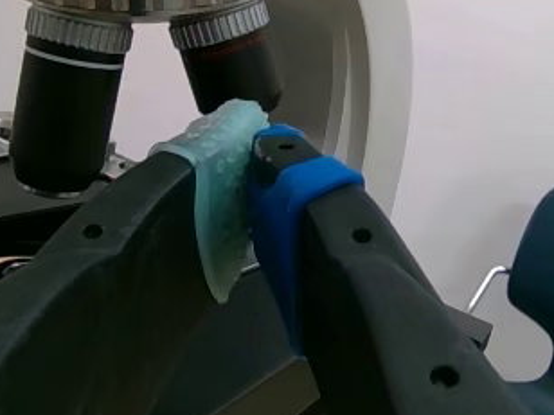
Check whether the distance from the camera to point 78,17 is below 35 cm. yep
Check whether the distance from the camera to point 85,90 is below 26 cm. yep
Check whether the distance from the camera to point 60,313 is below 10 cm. yep
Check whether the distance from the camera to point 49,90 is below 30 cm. yep
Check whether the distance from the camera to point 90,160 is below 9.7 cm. nope
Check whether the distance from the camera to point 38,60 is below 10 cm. nope
